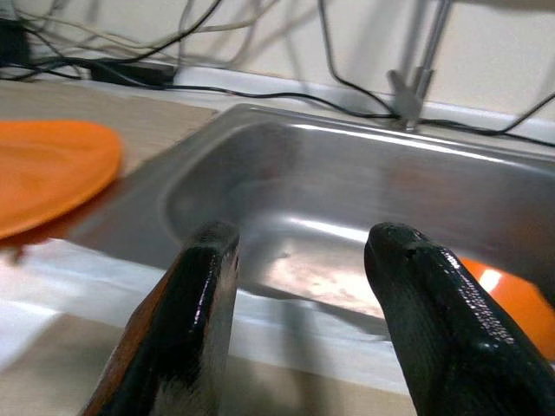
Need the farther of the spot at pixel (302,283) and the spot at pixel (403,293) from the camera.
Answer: The spot at pixel (302,283).
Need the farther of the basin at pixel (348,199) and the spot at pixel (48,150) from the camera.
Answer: The basin at pixel (348,199).
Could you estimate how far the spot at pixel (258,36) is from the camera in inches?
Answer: 22.9 inches.
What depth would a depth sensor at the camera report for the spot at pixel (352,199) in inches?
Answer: 21.9 inches.
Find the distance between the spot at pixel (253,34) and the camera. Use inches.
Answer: 22.8 inches.
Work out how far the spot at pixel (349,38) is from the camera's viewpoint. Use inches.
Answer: 21.9 inches.
